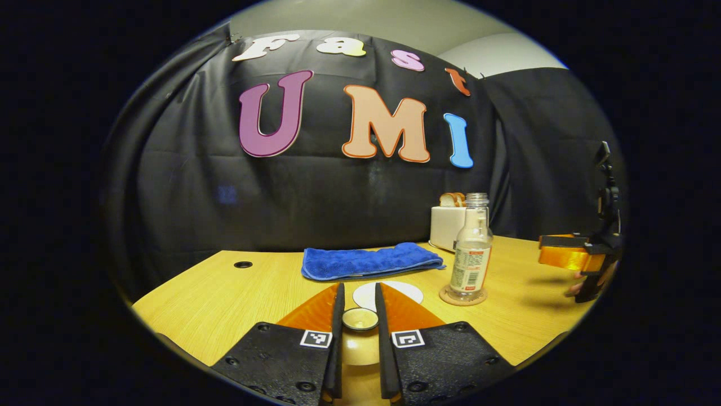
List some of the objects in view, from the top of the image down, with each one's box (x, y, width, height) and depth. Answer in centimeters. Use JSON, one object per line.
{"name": "purple letter", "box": [239, 70, 74, 87], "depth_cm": 44.6}
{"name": "orange letter", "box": [342, 85, 88, 78], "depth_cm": 50.5}
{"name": "blue letter", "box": [443, 113, 31, 55], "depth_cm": 65.0}
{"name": "glass bottle", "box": [447, 193, 46, 108], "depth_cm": 21.4}
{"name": "bread slice", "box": [439, 193, 20, 14], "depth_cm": 54.2}
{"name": "white toaster", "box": [429, 206, 37, 45], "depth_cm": 52.7}
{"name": "blue towel", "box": [301, 242, 145, 38], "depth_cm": 35.1}

